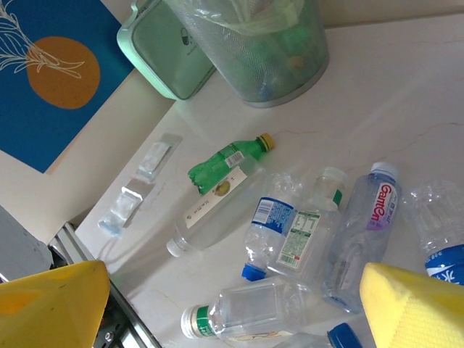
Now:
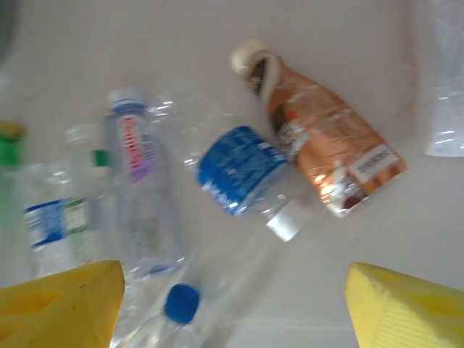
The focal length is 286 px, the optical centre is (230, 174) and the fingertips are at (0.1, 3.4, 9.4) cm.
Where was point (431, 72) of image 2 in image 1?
out of view
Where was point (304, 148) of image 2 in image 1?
out of view
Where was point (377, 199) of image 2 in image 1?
out of view
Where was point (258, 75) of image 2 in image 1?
out of view
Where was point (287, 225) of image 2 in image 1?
out of view
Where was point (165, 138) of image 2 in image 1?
[411, 214]
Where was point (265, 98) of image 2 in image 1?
out of view
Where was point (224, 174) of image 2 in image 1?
out of view
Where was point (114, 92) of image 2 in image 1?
[381, 163]
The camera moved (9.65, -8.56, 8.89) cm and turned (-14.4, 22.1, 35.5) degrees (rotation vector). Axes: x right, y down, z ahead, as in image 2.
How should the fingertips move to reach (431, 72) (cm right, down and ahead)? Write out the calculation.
Same point in image 1: out of view, so can't triangulate
Estimated depth ≈ 17.7 cm
Right of the camera ≈ 12.6 cm
Down from the camera ≈ -6.4 cm
From the fingertips = (right, down, depth) − fingertips = (12.6, -6.4, 17.7) − (0.1, 3.4, 9.4) = (12.5, -9.8, 8.3) cm
Between the fingers? no
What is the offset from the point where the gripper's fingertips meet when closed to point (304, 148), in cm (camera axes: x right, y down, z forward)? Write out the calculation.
Same point in image 1: out of view, so can't triangulate
Estimated depth ≈ 19.7 cm
Right of the camera = (x − centre x) × depth / focal length = (304 − 230) × 19.7 / 286 = 5.1 cm
Down from the camera = (y − centre y) × depth / focal length = (148 − 174) × 19.7 / 286 = -1.8 cm
From the fingertips = (right, down, depth) − fingertips = (5.1, -1.8, 19.7) − (0.1, 3.4, 9.4) = (5.0, -5.2, 10.3) cm
Between the fingers? no
